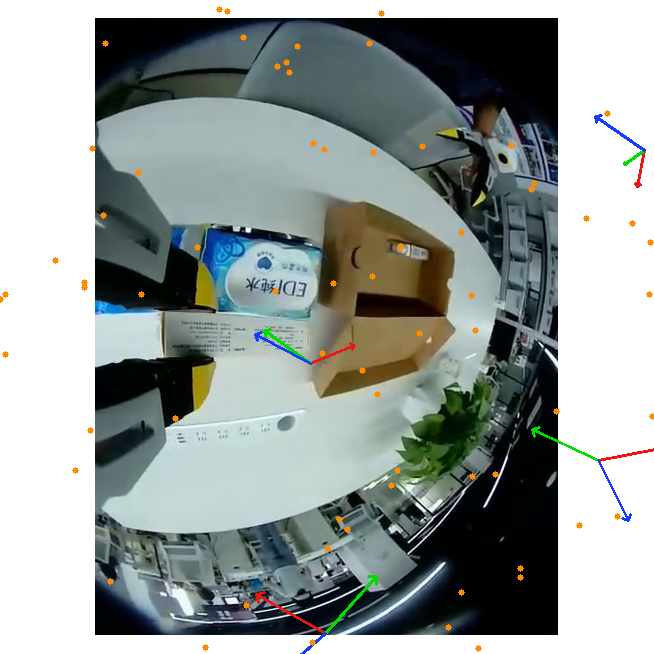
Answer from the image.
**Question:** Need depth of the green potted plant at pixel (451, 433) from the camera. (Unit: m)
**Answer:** The green potted plant at pixel (451, 433) appears at a camera distance of 0.415 meters.

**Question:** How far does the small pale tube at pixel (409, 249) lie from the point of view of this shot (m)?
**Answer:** The distance from the camera to the small pale tube at pixel (409, 249) is 0.349 meters.

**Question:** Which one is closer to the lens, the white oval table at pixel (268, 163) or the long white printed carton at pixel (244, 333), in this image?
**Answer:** Depth-wise, of the white oval table at pixel (268, 163) and the long white printed carton at pixel (244, 333), the nearer is the long white printed carton.

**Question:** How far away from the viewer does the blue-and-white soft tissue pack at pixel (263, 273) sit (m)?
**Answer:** The blue-and-white soft tissue pack at pixel (263, 273) has a depth from the camera of 0.206 meters.

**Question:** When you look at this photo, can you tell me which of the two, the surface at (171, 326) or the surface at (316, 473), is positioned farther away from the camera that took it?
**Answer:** Between the surface at (171, 326) and the surface at (316, 473), the more distant from the lens is the surface at (316, 473).

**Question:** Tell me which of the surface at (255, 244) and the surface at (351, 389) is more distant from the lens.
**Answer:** Of the surface at (255, 244) and the surface at (351, 389), the one sitting further away is the surface at (351, 389).

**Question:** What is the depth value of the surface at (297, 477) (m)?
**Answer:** The surface at (297, 477) appears at a camera distance of 0.482 meters.

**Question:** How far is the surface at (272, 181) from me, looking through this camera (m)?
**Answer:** The distance from the camera to the surface at (272, 181) is 0.226 meters.

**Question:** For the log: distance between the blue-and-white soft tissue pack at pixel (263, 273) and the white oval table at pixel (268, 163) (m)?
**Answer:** The distance from the blue-and-white soft tissue pack at pixel (263, 273) to the white oval table at pixel (268, 163) is 0.183 meters.

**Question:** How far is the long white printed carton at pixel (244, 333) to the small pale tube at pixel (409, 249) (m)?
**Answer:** A straight line from the long white printed carton at pixel (244, 333) to the small pale tube at pixel (409, 249) would be 0.372 meters long.

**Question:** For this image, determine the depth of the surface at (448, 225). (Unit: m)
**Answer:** From the lens, the surface at (448, 225) is about 0.442 meters away.

